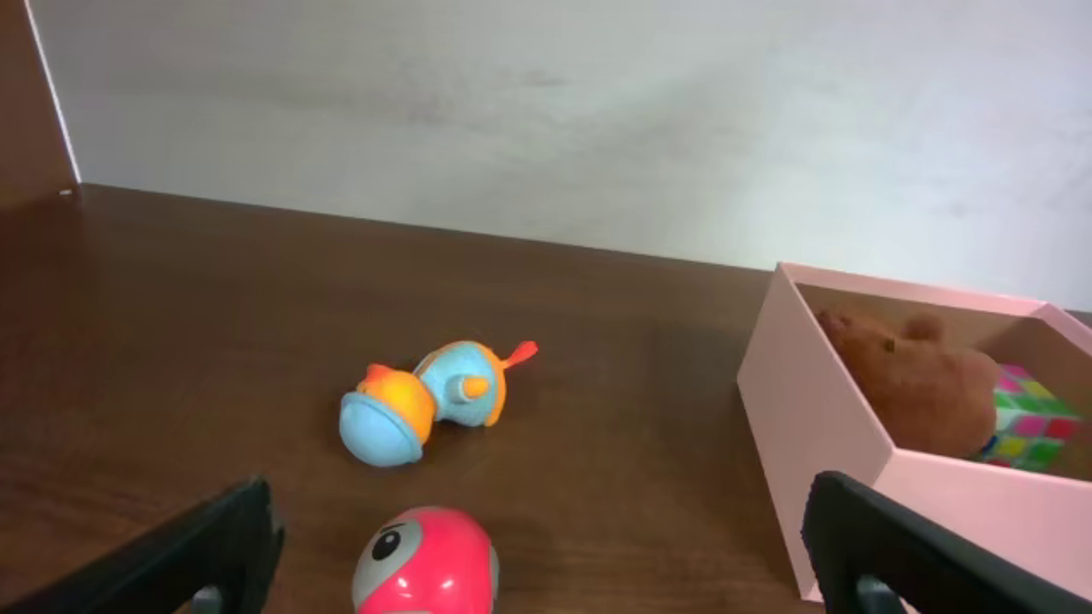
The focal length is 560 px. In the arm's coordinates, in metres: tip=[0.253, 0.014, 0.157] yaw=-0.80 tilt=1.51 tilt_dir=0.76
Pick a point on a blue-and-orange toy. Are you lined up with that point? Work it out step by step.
Blue-and-orange toy: pixel (453, 391)
Where the gripper would land if it went straight down: below the image
Error right in the image ~ -0.039 m
Error up in the image ~ 0.197 m
Image right, in the arm's axes = (cos(yaw), sin(yaw)) = (cos(-0.80), sin(-0.80)) = (0.697, -0.717)
Image up, in the arm's axes = (-sin(yaw), cos(yaw)) = (0.717, 0.697)
Move = error right * image right + error up * image up = -0.039 * (0.697, -0.717) + 0.197 * (0.717, 0.697) = (0.114, 0.165) m
Target = tip + move = (0.253, 0.014) + (0.114, 0.165) = (0.367, 0.179) m
Length of the move = sqrt(0.114**2 + 0.165**2) = 0.201 m
Lined up (within 0.02 m)? 0.201 >= 0.02, so no
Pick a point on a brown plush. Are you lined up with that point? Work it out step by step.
Brown plush: pixel (927, 381)
Where the gripper would land if it went straight down: below the image
Error right in the image ~ 0.238 m
Error up in the image ~ 0.195 m
Image right, in the arm's axes = (cos(yaw), sin(yaw)) = (cos(-0.80), sin(-0.80)) = (0.697, -0.717)
Image up, in the arm's axes = (-sin(yaw), cos(yaw)) = (0.717, 0.697)
Move = error right * image right + error up * image up = 0.238 * (0.697, -0.717) + 0.195 * (0.717, 0.697) = (0.306, -0.035) m
Target = tip + move = (0.253, 0.014) + (0.306, -0.035) = (0.559, -0.021) m
Length of the move = sqrt(0.306**2 + (-0.035)**2) = 0.308 m
Lined up (within 0.02 m)? 0.308 >= 0.02, so no
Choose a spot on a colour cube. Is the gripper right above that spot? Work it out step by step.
Colour cube: pixel (1036, 418)
Where the gripper would land if it went straight down: below the image
Error right in the image ~ 0.321 m
Error up in the image ~ 0.197 m
Image right, in the arm's axes = (cos(yaw), sin(yaw)) = (cos(-0.80), sin(-0.80)) = (0.697, -0.717)
Image up, in the arm's axes = (-sin(yaw), cos(yaw)) = (0.717, 0.697)
Move = error right * image right + error up * image up = 0.321 * (0.697, -0.717) + 0.197 * (0.717, 0.697) = (0.365, -0.093) m
Target = tip + move = (0.253, 0.014) + (0.365, -0.093) = (0.618, -0.079) m
Length of the move = sqrt(0.365**2 + (-0.093)**2) = 0.377 m
Lined up (within 0.02 m)? 0.377 >= 0.02, so no
